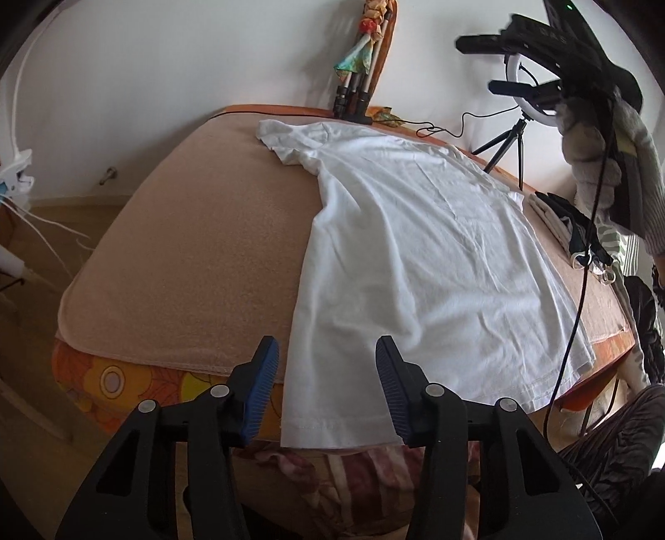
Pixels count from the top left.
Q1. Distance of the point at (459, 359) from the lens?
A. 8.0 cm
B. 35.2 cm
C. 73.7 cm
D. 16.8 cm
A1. D

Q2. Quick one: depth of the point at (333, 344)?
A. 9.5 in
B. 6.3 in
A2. B

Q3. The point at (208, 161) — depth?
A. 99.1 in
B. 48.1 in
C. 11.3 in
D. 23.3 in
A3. C

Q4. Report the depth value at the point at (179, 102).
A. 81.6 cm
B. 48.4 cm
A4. B

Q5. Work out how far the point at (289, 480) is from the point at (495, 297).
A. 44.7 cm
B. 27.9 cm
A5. A

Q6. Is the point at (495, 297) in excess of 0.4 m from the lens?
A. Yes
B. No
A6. B

